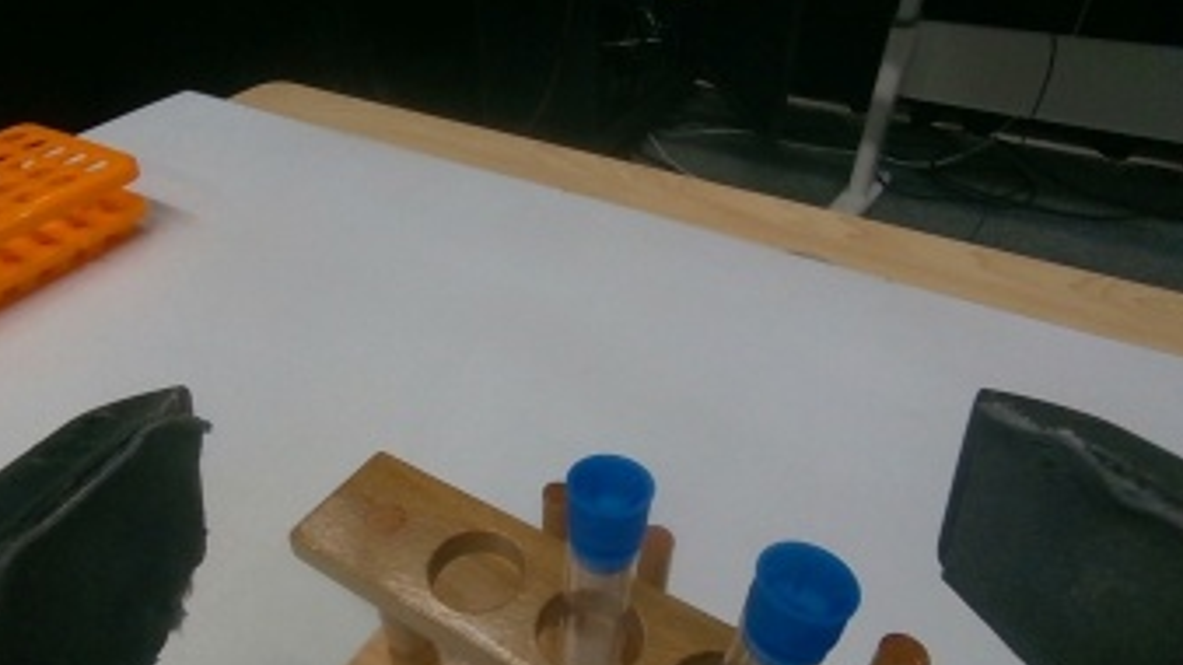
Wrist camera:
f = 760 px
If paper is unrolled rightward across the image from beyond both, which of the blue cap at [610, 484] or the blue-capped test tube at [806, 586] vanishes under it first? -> the blue cap
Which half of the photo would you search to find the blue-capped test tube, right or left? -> right
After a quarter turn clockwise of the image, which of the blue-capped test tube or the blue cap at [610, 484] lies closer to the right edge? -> the blue cap
